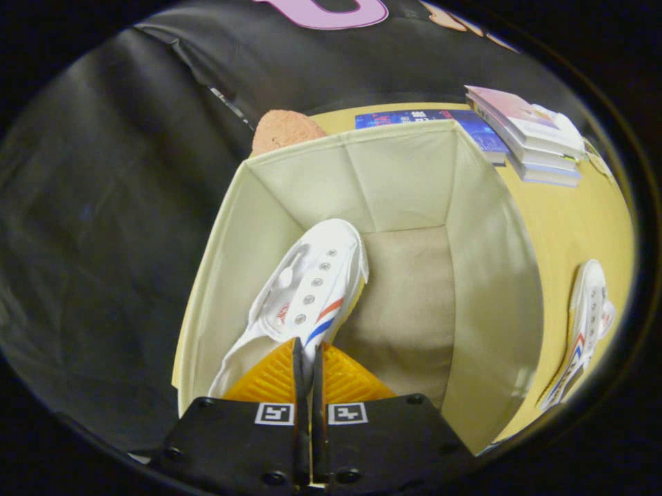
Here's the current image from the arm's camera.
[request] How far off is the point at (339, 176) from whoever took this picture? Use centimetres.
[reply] 19.2
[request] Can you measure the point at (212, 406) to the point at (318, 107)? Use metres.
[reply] 0.756
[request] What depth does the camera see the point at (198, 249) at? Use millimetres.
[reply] 498
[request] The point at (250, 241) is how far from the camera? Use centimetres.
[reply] 18.2
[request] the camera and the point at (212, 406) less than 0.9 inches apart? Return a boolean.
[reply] False
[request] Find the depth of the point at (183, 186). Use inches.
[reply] 17.6
